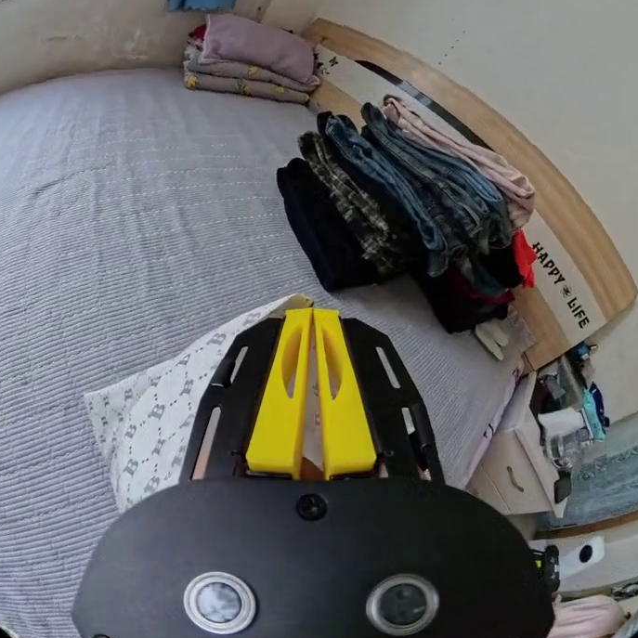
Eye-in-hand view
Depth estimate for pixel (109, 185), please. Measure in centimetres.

Roughly 45.4 centimetres

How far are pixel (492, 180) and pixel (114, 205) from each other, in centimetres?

Roughly 76.9 centimetres

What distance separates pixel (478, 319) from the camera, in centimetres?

Roughly 71.4 centimetres

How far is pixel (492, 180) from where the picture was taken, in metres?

Roughly 0.361 metres

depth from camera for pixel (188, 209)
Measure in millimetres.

Roughly 523 millimetres

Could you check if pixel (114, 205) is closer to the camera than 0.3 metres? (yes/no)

No

